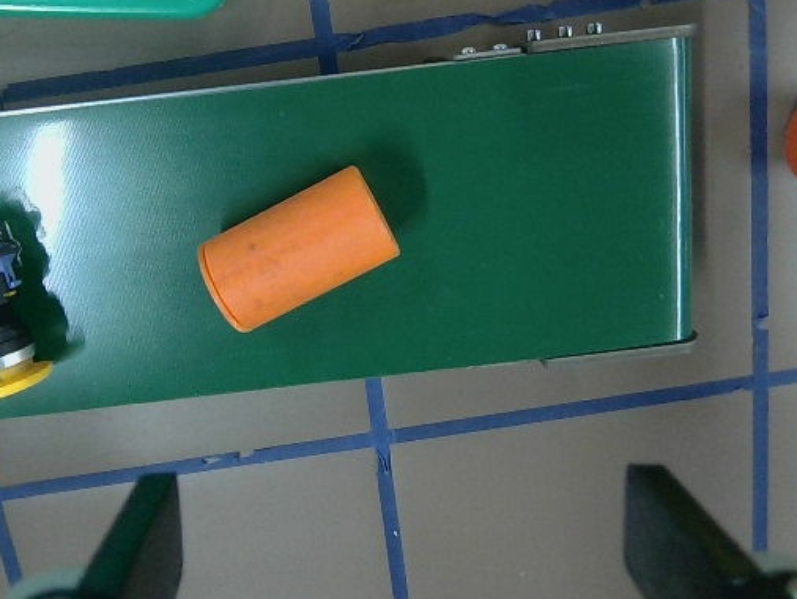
(1) how much sideways and how much vertical for the gripper to target the plain orange cylinder at [328, 235]
(Unit: inches)
Solution: Left: 0.8 inches, then up: 1.3 inches
(2) How far is the plain orange cylinder at [328, 235] in front of your fingers, counting only the gripper's forward direction in inches?
Solution: 6.6 inches
